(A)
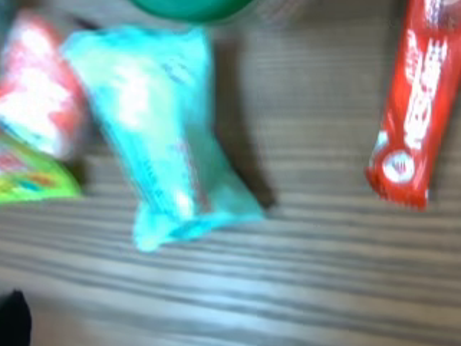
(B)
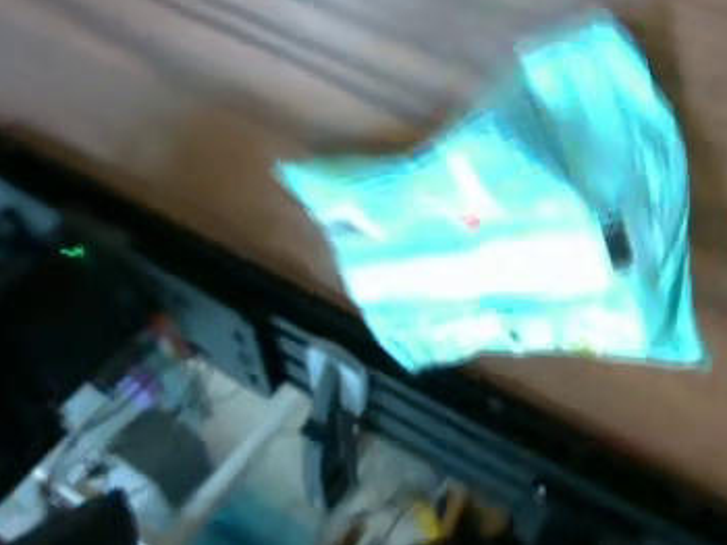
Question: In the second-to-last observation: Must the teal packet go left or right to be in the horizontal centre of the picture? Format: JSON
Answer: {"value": "right"}

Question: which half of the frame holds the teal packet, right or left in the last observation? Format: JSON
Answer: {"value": "right"}

